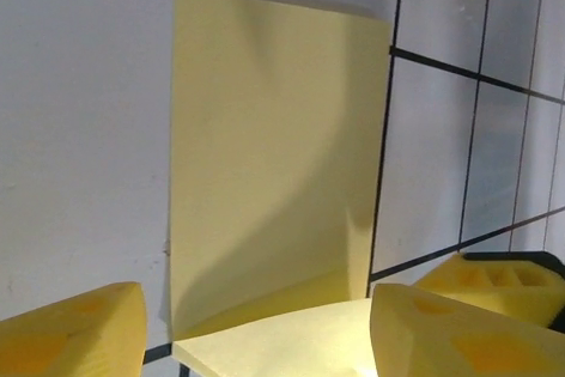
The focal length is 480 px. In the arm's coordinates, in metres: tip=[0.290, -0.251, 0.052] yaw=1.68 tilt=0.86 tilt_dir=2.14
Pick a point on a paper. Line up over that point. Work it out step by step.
Paper: at (275, 166)
Where the gripper would land: (137, 250)
Gap right in the image ≈ 0.053 m
Gap up in the image ≈ 0.014 m
Image right, in the arm's axes = (cos(yaw), sin(yaw)) = (cos(1.68), sin(1.68)) = (-0.109, 0.994)
Image up, in the arm's axes = (-sin(yaw), cos(yaw)) = (-0.994, -0.109)
Move = gap right * image right + gap up * image up = 0.053 * (-0.109, 0.994) + 0.014 * (-0.994, -0.109) = (-0.020, 0.051) m
Goal = tip + move = (0.290, -0.251) + (-0.020, 0.051) = (0.270, -0.200) m
Distance to move = sqrt((-0.020)^2 + 0.051^2) = 0.055 m
Lined up to begin with (within 0.02 m)? 0.055 >= 0.02, so no
